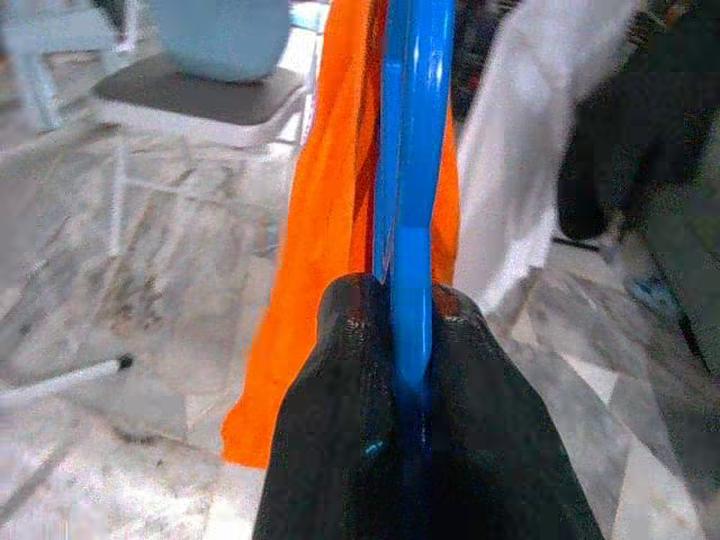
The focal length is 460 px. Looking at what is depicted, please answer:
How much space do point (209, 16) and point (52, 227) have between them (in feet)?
2.121

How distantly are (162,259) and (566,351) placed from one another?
3.234ft

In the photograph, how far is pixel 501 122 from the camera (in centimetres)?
64.7

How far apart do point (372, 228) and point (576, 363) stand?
1080mm

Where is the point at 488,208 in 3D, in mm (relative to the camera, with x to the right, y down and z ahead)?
(203, -99, 751)

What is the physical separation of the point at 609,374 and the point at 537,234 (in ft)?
1.516

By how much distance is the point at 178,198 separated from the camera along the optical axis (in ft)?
4.149

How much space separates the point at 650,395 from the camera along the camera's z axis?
1023 mm

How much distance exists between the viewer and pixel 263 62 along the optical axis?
94.4 cm

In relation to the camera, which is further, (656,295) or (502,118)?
(656,295)

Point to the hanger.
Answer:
(413, 169)

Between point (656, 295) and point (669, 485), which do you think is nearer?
point (669, 485)

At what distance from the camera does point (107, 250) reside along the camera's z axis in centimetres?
109.0

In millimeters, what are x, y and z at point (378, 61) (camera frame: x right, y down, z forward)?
(4, -58, 127)

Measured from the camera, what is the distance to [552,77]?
0.647m

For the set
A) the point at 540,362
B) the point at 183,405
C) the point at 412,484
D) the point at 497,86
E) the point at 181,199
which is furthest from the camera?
the point at 181,199

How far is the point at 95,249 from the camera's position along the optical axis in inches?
42.83

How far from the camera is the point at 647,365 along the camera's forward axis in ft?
3.567
